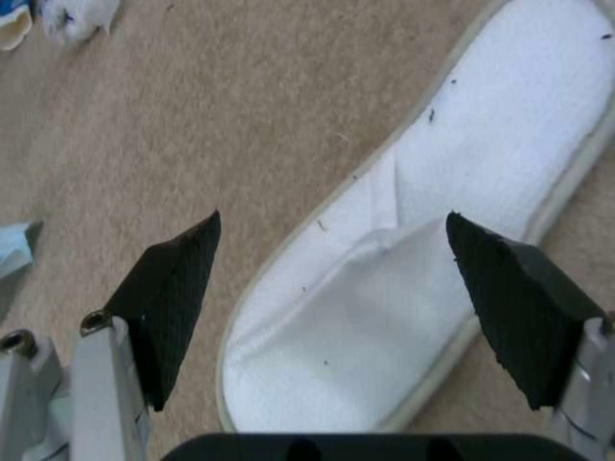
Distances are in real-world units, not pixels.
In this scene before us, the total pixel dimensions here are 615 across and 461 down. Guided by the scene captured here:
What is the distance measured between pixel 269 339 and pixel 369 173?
0.09m

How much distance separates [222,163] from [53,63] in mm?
463

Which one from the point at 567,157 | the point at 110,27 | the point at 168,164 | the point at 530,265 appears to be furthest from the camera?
the point at 110,27

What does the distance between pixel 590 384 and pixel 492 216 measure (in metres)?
0.09

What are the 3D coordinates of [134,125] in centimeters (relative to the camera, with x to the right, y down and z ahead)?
(-19.7, -8.8, 34.7)

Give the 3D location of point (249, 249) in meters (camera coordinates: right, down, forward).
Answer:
(-0.043, 0.011, 0.230)

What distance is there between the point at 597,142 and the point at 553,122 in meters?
0.02

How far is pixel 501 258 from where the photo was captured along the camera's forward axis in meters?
0.10

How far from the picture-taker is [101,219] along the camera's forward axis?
0.33 m

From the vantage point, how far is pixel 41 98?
0.50m

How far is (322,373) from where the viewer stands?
15.7cm

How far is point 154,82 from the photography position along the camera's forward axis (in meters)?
0.35

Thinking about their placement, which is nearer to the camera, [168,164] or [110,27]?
[168,164]

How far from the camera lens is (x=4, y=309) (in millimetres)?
382

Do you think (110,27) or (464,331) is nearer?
(464,331)

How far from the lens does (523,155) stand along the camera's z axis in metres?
0.14

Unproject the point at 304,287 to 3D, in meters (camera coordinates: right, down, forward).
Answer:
(-0.002, 0.024, 0.169)

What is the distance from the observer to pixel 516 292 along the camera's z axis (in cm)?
8.9

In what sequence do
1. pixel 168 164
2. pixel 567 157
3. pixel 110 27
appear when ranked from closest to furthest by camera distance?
pixel 567 157 → pixel 168 164 → pixel 110 27

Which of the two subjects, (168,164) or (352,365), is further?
(168,164)

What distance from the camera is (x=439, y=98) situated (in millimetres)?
169

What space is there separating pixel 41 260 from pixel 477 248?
0.47 metres

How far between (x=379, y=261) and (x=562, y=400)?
8.8 cm
